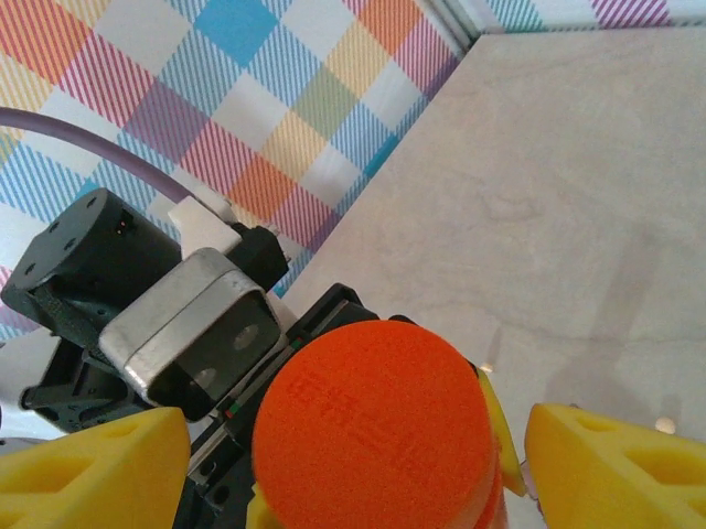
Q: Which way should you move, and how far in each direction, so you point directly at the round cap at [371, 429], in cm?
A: 0.3 right and 0.7 up
